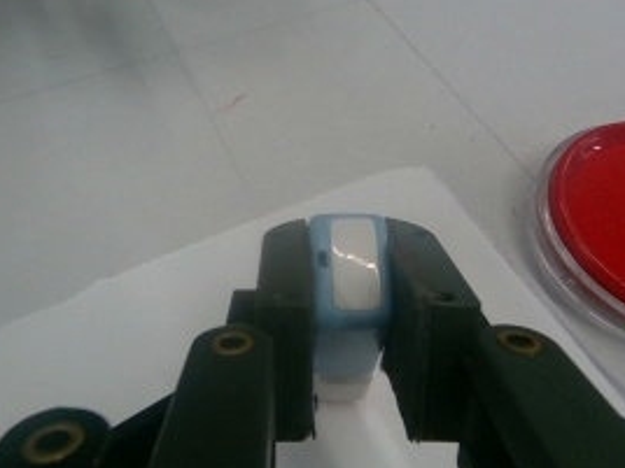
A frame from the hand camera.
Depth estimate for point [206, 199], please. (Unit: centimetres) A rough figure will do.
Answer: 17
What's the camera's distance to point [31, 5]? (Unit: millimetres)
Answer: 229
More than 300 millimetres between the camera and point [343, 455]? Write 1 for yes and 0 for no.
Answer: 0
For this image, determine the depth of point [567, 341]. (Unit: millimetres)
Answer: 145
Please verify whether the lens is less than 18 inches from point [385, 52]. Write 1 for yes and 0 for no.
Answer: 1
